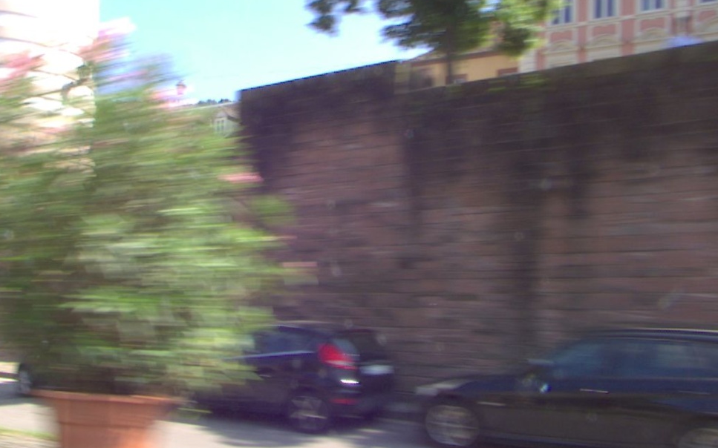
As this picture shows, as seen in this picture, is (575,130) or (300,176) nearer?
(575,130)

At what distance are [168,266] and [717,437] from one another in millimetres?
5796

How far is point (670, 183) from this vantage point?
419 inches

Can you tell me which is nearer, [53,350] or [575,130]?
[53,350]

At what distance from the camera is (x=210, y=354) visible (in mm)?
4181

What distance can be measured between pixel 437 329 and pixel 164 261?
820 centimetres

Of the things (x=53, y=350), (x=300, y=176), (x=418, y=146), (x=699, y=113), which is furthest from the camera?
(x=300, y=176)

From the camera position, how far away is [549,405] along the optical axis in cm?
799

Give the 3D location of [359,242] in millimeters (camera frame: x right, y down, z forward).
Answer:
(-29, 322, 12817)

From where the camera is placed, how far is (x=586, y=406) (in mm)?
7692

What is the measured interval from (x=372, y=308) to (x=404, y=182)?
212 cm

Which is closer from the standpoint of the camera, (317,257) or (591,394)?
(591,394)

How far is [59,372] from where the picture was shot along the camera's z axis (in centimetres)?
418

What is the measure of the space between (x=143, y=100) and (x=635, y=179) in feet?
28.6

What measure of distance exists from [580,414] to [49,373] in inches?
217

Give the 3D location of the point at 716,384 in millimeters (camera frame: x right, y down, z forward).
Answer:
(3314, 1461, 7164)

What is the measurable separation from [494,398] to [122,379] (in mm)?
5012

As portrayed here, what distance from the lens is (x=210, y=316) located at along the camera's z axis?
4467 millimetres

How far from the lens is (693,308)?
1032 centimetres

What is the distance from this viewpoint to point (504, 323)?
1147 cm

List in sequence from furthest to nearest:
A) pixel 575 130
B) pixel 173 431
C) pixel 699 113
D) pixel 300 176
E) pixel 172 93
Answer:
pixel 300 176, pixel 575 130, pixel 699 113, pixel 173 431, pixel 172 93

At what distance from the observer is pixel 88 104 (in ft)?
13.9

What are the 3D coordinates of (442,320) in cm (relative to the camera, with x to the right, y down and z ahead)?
(132, 151, 1191)
